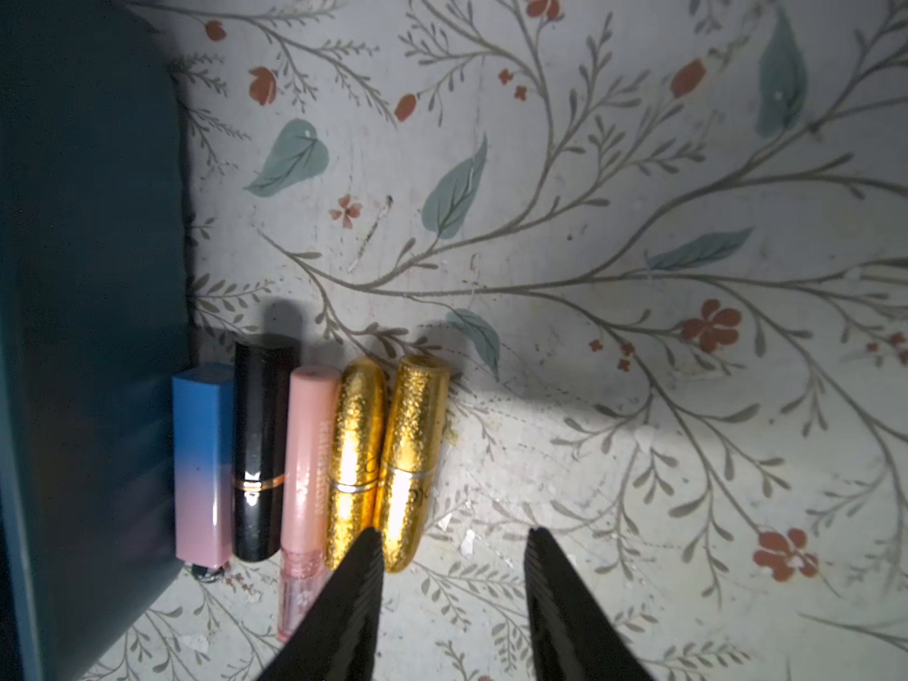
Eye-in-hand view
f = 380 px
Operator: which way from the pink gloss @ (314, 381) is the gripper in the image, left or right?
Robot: Right.
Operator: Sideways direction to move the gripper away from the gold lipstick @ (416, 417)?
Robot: Right.
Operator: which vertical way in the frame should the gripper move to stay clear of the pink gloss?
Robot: Down.
